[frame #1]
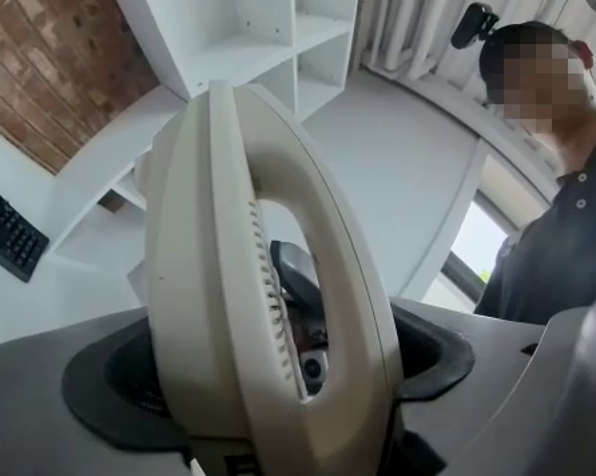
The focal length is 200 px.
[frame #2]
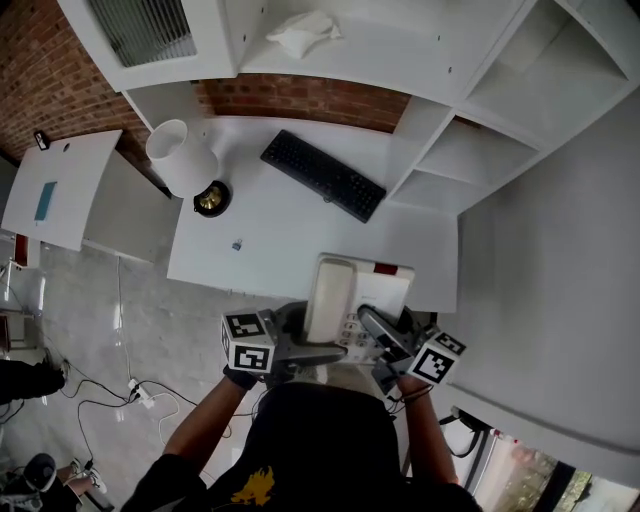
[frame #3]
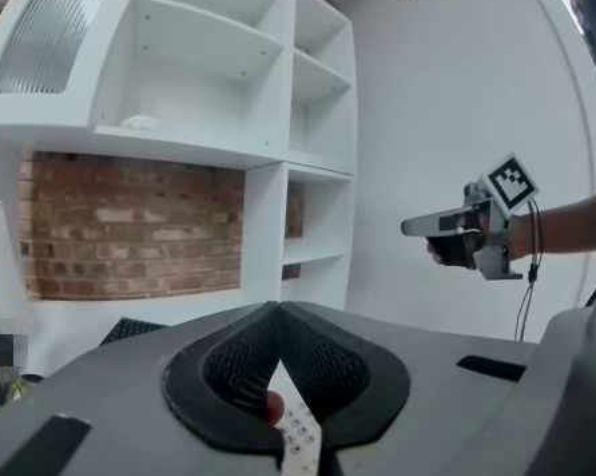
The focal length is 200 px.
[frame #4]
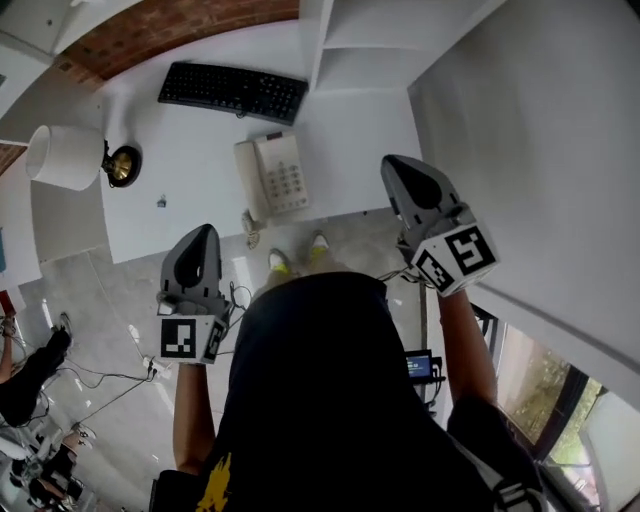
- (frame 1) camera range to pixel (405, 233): 38.0 inches
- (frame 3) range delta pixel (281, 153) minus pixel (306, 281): -15.9 inches
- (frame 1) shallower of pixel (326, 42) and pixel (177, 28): Pixel (177, 28)
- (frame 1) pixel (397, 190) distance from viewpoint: 40.3 inches
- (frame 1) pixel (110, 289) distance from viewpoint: 17.8 inches
